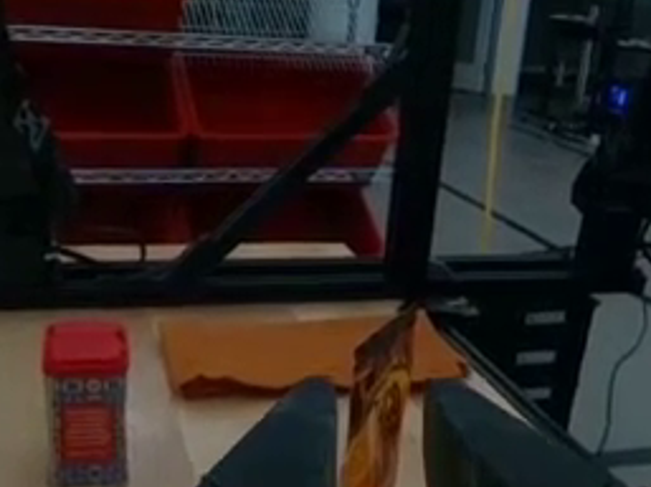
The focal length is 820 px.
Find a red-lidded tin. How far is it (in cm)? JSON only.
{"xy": [87, 343], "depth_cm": 45.6}
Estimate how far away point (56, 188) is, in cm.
70.0
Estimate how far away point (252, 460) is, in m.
0.079
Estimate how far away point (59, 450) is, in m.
0.450
